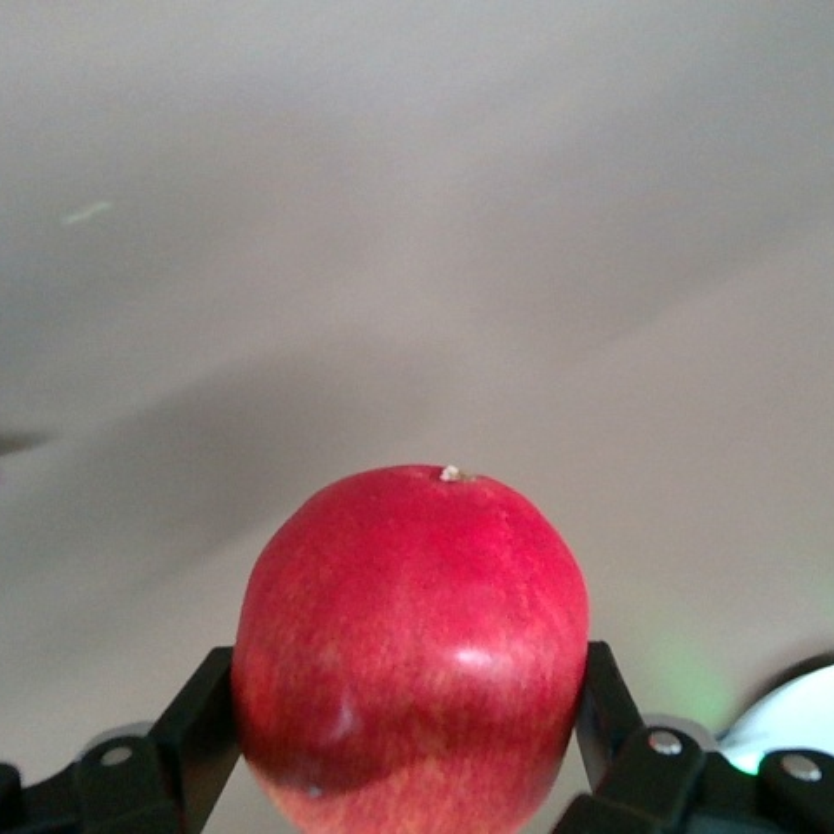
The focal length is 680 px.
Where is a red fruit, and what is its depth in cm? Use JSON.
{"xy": [412, 629], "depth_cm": 11.6}
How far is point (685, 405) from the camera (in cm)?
36.2
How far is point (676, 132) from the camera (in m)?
0.28
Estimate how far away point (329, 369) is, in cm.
30.0
